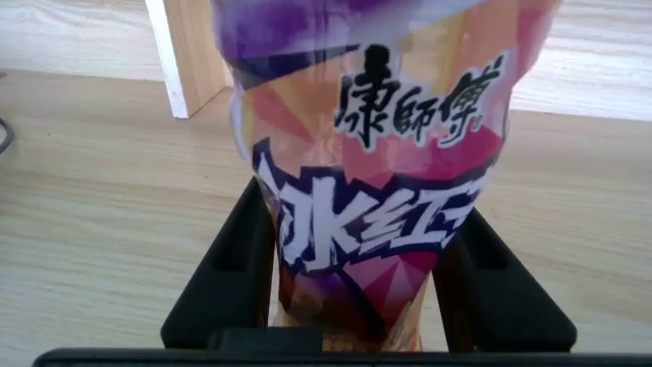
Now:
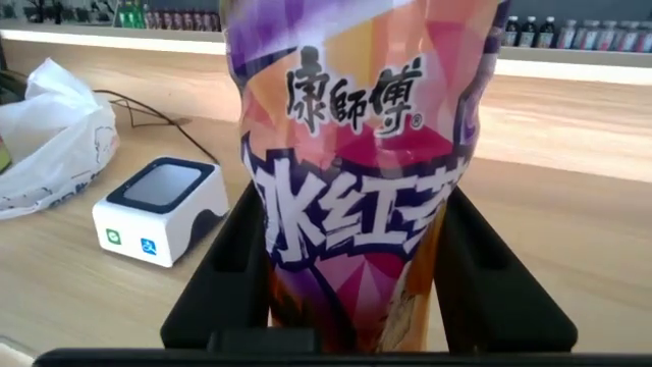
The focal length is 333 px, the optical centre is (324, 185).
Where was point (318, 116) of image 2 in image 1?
moved
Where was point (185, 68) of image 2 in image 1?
out of view
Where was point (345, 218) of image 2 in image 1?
moved
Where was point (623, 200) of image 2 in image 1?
[617, 143]
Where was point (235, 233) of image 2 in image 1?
on the gripper
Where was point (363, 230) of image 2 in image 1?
moved
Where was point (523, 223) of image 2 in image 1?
[497, 192]
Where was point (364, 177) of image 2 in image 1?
moved
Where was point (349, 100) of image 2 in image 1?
moved
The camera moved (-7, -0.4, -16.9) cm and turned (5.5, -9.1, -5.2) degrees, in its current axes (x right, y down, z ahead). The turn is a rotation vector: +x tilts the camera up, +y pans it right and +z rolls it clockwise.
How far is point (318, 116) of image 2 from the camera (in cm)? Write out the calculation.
Same point in image 1: it moved, so can't triangulate
Depth by eye: about 6.4 cm
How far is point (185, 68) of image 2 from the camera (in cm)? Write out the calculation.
Same point in image 1: out of view, so can't triangulate
Depth by eye: about 68.0 cm
